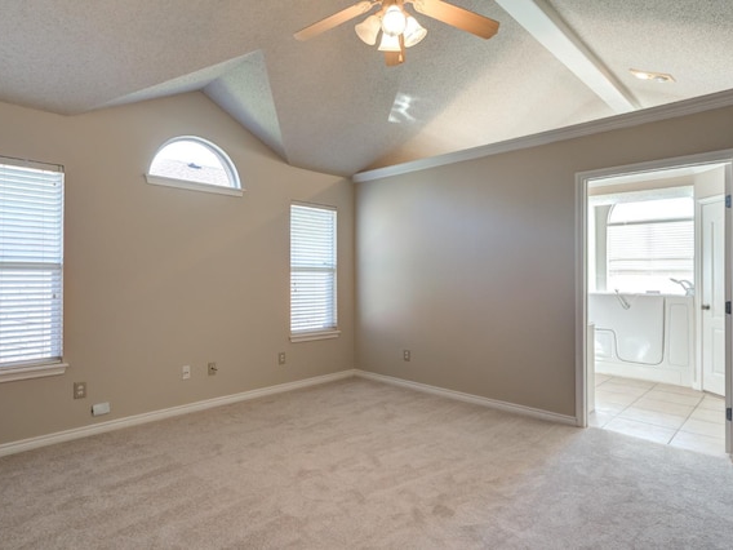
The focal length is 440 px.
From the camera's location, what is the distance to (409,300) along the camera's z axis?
16.5 feet

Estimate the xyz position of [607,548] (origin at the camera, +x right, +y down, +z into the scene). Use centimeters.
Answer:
(113, 128, 208)

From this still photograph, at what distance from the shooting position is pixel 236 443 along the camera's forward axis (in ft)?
10.8

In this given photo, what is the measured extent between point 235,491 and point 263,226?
108 inches

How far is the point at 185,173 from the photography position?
4055 millimetres

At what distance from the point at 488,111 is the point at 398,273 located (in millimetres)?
2033

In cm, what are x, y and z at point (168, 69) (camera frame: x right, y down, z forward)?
(-146, -152, 316)

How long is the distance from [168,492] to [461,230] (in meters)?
3.44

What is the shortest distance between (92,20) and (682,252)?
6.67 metres

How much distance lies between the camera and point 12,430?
3.06 meters

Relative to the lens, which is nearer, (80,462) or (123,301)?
(80,462)

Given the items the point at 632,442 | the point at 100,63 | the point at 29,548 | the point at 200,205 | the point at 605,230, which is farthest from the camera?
the point at 605,230

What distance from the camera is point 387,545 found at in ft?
6.77

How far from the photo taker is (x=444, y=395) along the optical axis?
4.65 metres

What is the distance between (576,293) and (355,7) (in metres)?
2.86

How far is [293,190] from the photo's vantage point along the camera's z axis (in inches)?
193

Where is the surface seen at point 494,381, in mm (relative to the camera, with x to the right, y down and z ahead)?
(1250, 1039, 4290)

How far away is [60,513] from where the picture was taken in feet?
7.52

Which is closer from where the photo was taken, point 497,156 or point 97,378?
point 97,378

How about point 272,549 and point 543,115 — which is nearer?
point 272,549

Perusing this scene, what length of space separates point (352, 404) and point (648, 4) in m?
3.90

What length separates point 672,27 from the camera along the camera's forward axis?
3107 mm

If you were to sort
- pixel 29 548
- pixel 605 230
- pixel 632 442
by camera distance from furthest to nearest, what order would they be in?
pixel 605 230, pixel 632 442, pixel 29 548
